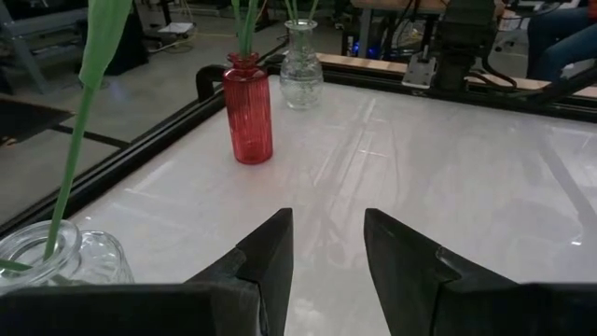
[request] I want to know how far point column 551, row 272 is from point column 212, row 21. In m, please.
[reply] Somewhere around 5.332 metres.
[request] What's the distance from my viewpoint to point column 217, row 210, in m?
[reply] 0.328 metres from the camera.
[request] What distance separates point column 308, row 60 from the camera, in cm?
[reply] It's 47.6 centimetres away.
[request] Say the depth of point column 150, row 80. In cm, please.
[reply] The depth is 287.5 centimetres.
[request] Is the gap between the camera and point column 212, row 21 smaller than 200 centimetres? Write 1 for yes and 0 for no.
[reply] 0
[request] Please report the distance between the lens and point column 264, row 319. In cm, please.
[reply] That's 6.2 centimetres.
